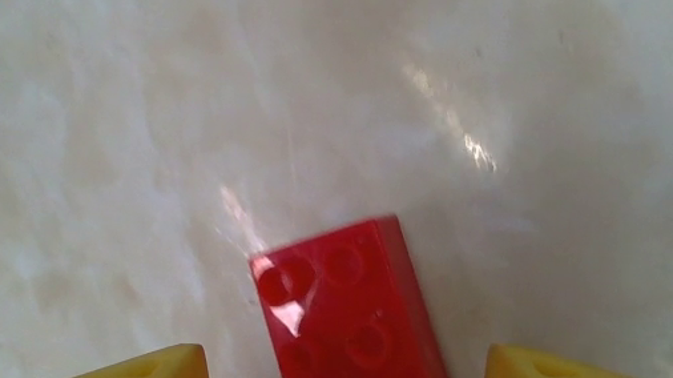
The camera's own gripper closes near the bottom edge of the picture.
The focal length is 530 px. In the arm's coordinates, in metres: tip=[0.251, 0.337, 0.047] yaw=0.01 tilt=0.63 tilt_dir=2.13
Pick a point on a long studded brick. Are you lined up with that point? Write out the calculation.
Long studded brick: at (363, 361)
Where the gripper would land if lowered straight down: (370, 352)
Error right in the picture ≈ -0.001 m
Error up in the picture ≈ -0.002 m
Picture right, in the arm's axes = (cos(yaw), sin(yaw)) = (cos(0.01), sin(0.01)) = (1.000, 0.010)
Picture up, in the arm's axes = (-sin(yaw), cos(yaw)) = (-0.010, 1.000)
Move = error right * picture right + error up * picture up = -0.001 * (1.000, 0.010) + (-0.002) * (-0.010, 1.000) = (-0.001, -0.002) m
Target = tip + move = (0.251, 0.337) + (-0.001, -0.002) = (0.250, 0.335) m
Length of the move = sqrt((-0.001)^2 + (-0.002)^2) = 0.002 m
Lined up (within 0.02 m)? 0.002 < 0.02, so yes
